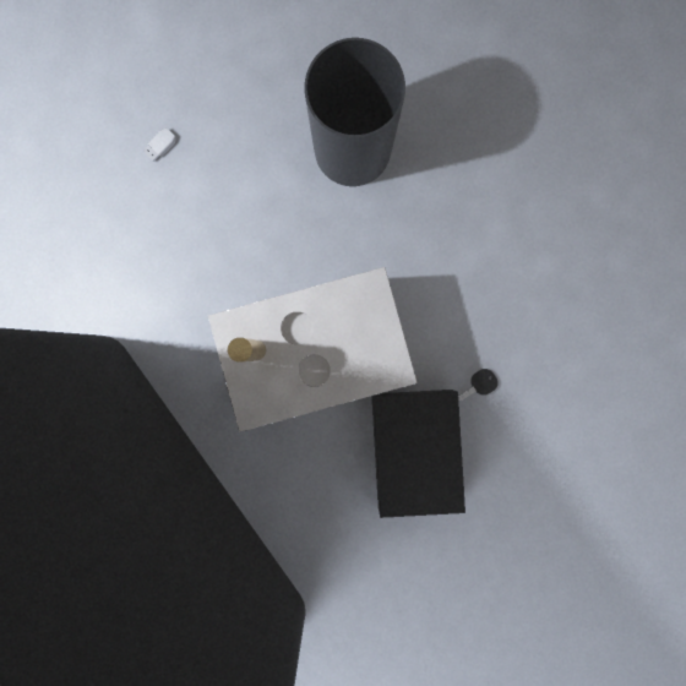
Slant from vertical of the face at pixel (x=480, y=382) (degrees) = 90
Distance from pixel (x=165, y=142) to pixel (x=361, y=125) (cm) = 20
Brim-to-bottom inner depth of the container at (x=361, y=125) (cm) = 12
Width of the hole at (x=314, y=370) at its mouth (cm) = 3
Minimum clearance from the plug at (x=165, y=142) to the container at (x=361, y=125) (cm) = 14
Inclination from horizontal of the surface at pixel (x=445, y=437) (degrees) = 0
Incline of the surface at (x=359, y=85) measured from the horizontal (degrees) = 90
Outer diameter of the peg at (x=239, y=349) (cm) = 2
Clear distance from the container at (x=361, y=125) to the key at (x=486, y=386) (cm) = 22
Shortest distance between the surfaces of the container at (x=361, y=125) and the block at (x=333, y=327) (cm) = 10
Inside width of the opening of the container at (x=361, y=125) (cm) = 8
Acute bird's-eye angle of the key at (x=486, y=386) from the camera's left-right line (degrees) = 33
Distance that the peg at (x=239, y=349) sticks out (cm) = 7
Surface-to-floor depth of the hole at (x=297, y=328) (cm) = 1
